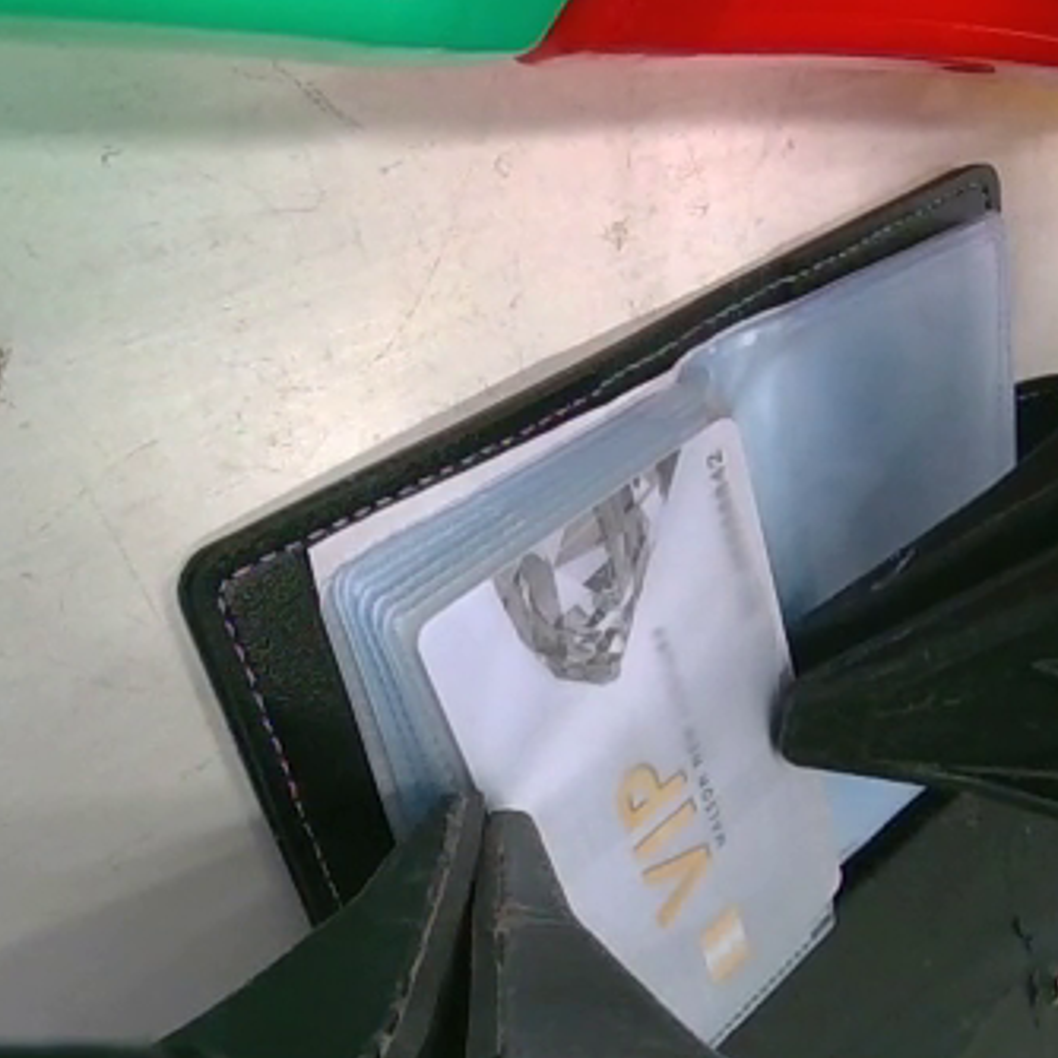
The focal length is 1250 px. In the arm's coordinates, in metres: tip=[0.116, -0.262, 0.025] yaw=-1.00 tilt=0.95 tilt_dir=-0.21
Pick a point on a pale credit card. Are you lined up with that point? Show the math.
Pale credit card: at (641, 704)
Where the gripper would land if it went straight down: (422, 808)
Gap right in the picture ≈ 0.028 m
Gap up in the picture ≈ 0.010 m
Picture right, in the arm's axes = (cos(yaw), sin(yaw)) = (cos(-1.00), sin(-1.00)) = (0.540, -0.841)
Picture up, in the arm's axes = (-sin(yaw), cos(yaw)) = (0.841, 0.540)
Move = gap right * picture right + gap up * picture up = 0.028 * (0.540, -0.841) + 0.010 * (0.841, 0.540) = (0.024, -0.018) m
New position = tip + move = (0.116, -0.262) + (0.024, -0.018) = (0.140, -0.280) m
Distance to move = sqrt(0.024^2 + (-0.018)^2) = 0.030 m
Lined up (within 0.02 m)? 0.030 >= 0.02, so no
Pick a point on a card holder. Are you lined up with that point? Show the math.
Card holder: at (248, 676)
Where the gripper would land if it went straight down: (422, 808)
Gap right in the picture ≈ -0.025 m
Gap up in the picture ≈ 0.022 m
Picture right, in the arm's axes = (cos(yaw), sin(yaw)) = (cos(-1.00), sin(-1.00)) = (0.540, -0.841)
Picture up, in the arm's axes = (-sin(yaw), cos(yaw)) = (0.841, 0.540)
Move = gap right * picture right + gap up * picture up = -0.025 * (0.540, -0.841) + 0.022 * (0.841, 0.540) = (0.005, 0.033) m
New position = tip + move = (0.116, -0.262) + (0.005, 0.033) = (0.121, -0.229) m
Distance to move = sqrt(0.005^2 + 0.033^2) = 0.033 m
Lined up (within 0.02 m)? 0.033 >= 0.02, so no
